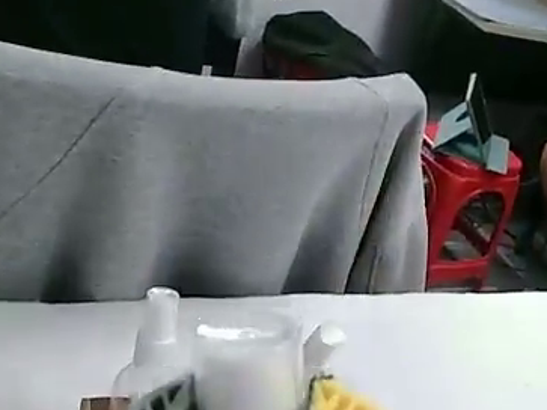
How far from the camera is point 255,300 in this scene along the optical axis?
612 mm

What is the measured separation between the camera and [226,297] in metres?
0.620

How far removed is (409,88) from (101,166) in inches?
10.94

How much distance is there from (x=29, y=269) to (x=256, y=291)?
0.658ft

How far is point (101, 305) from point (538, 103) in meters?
1.886

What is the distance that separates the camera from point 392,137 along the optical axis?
1.983 feet

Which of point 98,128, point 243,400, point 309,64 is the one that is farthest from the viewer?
point 309,64

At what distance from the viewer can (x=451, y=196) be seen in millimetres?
1658

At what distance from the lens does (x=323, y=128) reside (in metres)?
0.565

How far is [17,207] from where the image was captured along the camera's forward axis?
525mm

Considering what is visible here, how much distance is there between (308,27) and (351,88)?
4.734 ft

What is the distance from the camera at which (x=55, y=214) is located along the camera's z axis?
53.3 centimetres

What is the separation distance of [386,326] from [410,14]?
193.8 cm

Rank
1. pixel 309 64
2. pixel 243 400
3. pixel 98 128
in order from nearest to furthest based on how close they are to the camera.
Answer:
1. pixel 243 400
2. pixel 98 128
3. pixel 309 64

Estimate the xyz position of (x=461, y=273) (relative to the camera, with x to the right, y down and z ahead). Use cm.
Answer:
(49.3, 18.0, 177.4)

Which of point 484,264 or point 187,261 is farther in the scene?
point 484,264

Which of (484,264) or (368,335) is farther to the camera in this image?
(484,264)

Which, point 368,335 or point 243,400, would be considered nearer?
point 243,400

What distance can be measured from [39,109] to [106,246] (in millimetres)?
126

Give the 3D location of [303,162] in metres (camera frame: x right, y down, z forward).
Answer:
(0.025, -0.036, 0.573)

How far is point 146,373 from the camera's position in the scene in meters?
0.372

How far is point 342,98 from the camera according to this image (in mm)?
567

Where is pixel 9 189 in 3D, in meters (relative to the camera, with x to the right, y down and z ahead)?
(-0.199, -0.012, 0.517)
